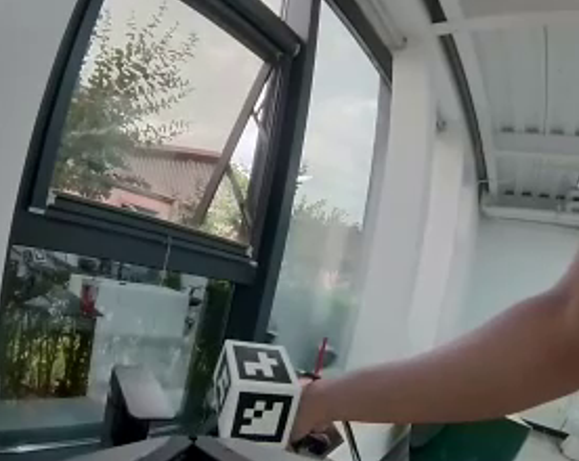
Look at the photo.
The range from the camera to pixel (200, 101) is 0.925 meters.
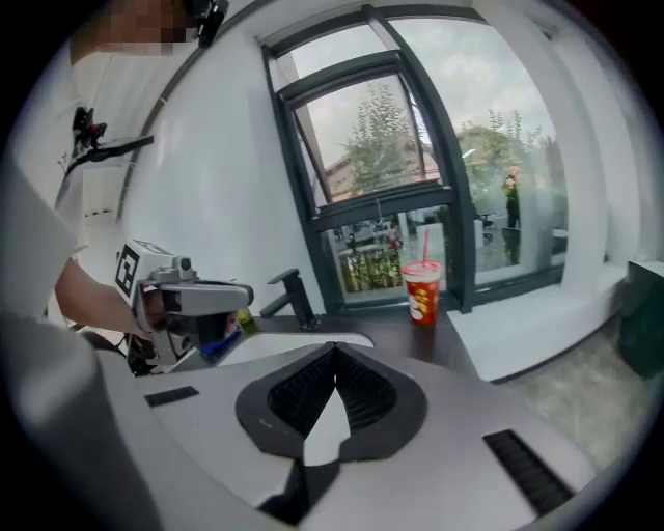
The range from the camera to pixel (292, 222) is 0.704 meters.
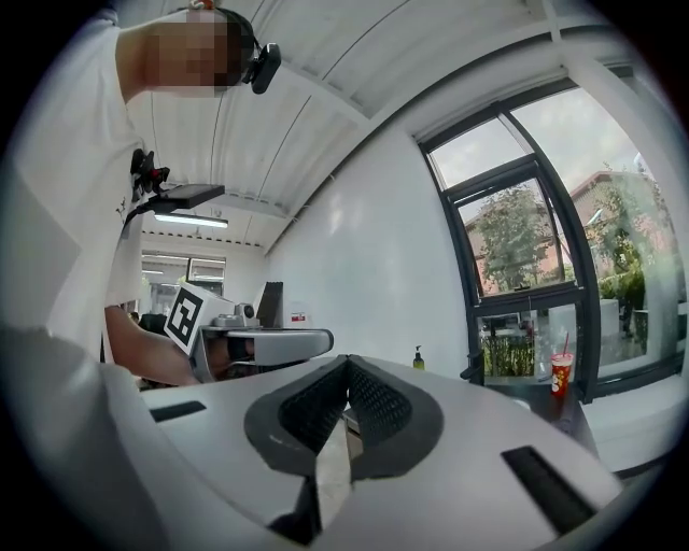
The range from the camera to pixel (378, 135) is 1.264 meters.
